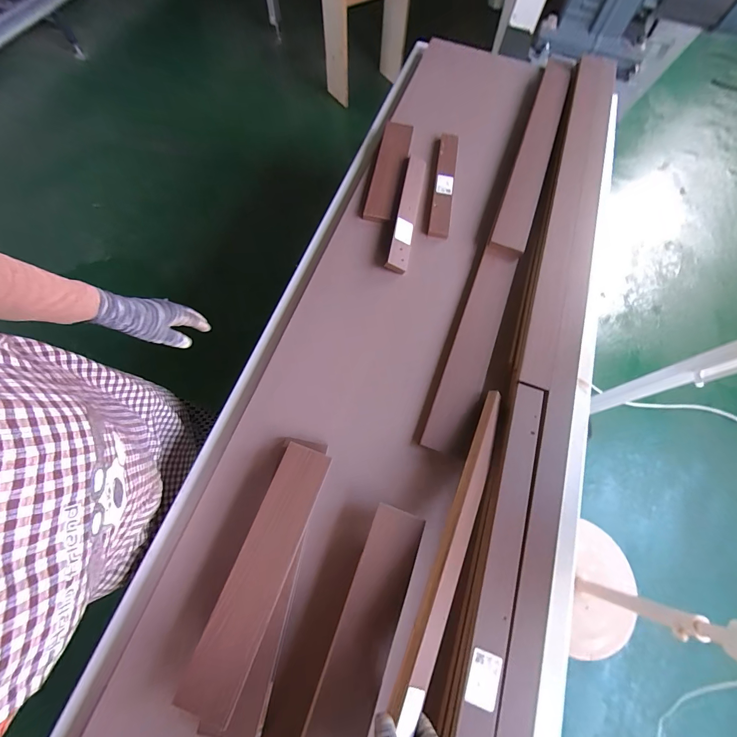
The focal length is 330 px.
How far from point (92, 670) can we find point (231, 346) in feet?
2.80

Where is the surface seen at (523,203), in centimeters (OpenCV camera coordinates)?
(39.1, -41.6, 83.5)

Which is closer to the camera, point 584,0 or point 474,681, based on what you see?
point 474,681

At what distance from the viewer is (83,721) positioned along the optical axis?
1.503 ft

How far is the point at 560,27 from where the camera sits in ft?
4.46

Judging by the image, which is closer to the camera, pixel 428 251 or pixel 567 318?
pixel 567 318

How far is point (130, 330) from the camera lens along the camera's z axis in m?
0.50

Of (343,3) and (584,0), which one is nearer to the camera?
(584,0)

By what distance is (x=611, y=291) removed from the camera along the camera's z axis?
5.525 feet

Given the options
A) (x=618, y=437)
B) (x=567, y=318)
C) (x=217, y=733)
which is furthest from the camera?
(x=618, y=437)

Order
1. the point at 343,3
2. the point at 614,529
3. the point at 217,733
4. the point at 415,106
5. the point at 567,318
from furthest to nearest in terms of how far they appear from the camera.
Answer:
the point at 343,3, the point at 614,529, the point at 415,106, the point at 567,318, the point at 217,733

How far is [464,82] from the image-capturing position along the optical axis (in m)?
0.99

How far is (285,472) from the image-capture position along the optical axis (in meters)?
0.55

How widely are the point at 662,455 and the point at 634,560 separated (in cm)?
45.8

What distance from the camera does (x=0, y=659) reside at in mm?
203

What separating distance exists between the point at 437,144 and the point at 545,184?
30.8cm

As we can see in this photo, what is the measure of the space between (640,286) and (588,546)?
1.32m

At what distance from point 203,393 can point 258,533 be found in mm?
715

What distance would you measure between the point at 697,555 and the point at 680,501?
0.19 metres

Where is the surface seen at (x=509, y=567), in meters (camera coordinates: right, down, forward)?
(0.222, 0.313, 0.522)

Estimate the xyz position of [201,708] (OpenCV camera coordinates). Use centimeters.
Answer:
(-22.0, 44.8, 43.7)

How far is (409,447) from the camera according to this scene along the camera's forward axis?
630 mm

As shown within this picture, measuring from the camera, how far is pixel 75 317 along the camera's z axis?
1.459 ft
